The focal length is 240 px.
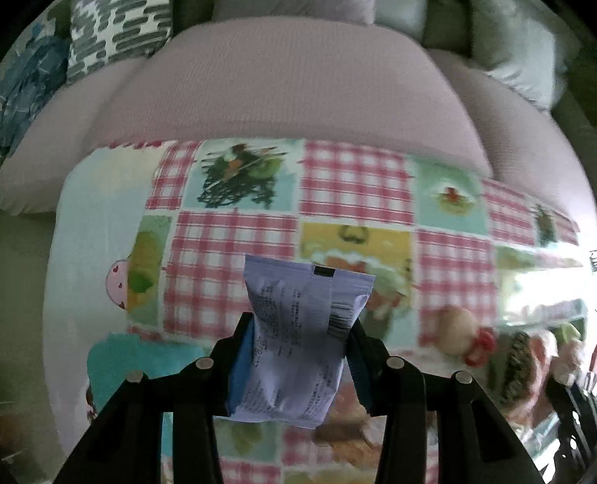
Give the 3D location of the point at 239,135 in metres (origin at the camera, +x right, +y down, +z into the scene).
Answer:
(-0.074, -0.137, 0.275)

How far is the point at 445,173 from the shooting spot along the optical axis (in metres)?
0.24

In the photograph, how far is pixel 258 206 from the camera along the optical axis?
23.7cm

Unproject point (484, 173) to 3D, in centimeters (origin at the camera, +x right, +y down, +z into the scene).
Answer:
(26.9, -10.3, 25.7)

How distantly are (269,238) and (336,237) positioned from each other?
6.4cm

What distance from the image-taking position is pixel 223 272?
8.50 inches

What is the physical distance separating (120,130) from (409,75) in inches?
21.31

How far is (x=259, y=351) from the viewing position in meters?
0.11

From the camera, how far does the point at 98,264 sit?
224 mm

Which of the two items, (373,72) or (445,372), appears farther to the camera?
(373,72)

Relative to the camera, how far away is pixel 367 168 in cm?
24.7

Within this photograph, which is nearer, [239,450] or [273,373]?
[273,373]

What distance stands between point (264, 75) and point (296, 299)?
372 millimetres

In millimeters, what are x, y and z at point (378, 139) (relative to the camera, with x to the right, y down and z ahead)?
(100, -129, 269)

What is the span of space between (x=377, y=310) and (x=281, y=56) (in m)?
0.44

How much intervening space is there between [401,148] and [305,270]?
24.1 centimetres

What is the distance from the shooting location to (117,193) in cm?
25.5

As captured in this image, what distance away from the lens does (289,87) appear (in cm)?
30.5

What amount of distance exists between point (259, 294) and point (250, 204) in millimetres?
147

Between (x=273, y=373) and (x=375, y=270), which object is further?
(x=375, y=270)

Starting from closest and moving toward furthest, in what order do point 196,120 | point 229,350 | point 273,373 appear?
1. point 229,350
2. point 273,373
3. point 196,120

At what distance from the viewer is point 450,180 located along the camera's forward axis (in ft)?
0.79

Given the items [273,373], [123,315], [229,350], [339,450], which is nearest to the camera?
[229,350]
